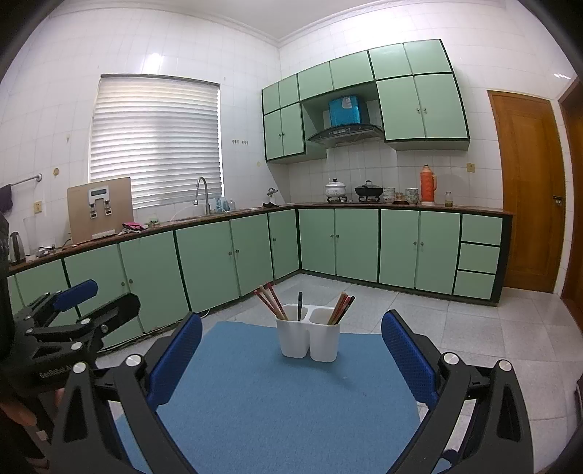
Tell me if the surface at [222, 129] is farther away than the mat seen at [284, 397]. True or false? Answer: true
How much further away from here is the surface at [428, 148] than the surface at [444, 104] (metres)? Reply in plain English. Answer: Just about 0.52 m.
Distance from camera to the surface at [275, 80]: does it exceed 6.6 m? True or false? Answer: false
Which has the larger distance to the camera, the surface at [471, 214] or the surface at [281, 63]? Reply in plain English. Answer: The surface at [281, 63] is further.
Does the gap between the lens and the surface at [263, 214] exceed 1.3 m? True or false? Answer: true
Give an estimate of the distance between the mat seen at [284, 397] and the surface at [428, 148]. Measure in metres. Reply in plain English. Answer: It comes to 2.36 m.
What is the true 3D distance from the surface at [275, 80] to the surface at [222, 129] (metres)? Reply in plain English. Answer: Looks like 1.35 m.
